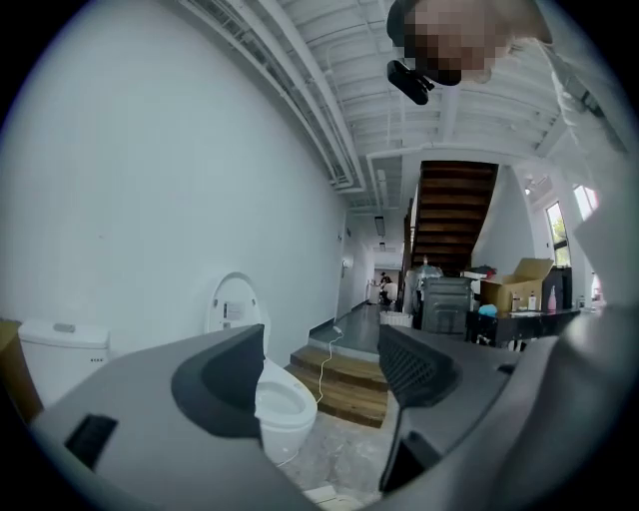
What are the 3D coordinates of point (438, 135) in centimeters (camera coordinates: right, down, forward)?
(143.6, -145.8, 125.1)

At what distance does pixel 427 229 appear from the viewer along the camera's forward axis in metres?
2.256

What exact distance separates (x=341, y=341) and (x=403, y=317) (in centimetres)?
76.8

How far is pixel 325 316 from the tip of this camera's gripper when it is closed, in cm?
220.4

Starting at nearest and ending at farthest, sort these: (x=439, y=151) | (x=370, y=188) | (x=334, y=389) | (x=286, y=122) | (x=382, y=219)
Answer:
(x=334, y=389)
(x=286, y=122)
(x=439, y=151)
(x=370, y=188)
(x=382, y=219)

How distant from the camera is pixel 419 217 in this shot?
2194 mm

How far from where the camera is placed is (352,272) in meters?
3.467

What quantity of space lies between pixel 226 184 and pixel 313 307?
1.554 metres

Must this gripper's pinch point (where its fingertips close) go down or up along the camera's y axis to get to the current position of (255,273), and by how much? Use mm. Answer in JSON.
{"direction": "down", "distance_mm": 83}

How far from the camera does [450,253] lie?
7.647ft

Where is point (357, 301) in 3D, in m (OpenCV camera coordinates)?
(1.051, 1.330, 4.071)

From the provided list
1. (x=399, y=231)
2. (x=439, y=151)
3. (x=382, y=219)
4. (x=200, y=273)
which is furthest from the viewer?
(x=399, y=231)

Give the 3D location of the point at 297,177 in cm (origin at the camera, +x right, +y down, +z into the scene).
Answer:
(-24.0, -79.4, 142.5)

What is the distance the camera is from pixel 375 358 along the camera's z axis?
4.235 feet

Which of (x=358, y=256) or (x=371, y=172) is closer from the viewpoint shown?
(x=371, y=172)

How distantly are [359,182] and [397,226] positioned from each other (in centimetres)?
215.8

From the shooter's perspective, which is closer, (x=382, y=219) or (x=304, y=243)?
(x=304, y=243)

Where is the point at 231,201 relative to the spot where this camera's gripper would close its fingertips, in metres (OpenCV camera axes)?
(-0.559, -0.386, 0.711)

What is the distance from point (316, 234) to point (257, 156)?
3.522 feet

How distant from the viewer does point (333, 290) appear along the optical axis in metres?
2.409

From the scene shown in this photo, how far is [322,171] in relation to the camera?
1962mm

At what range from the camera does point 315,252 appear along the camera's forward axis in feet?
5.955

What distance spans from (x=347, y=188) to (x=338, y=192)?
0.534 feet

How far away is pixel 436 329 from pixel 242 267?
1810 mm

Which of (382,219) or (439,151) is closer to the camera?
(439,151)

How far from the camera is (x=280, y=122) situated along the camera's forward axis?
1116 mm

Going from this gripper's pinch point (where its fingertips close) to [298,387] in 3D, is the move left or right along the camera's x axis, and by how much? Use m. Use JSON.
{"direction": "left", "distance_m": 0.125}
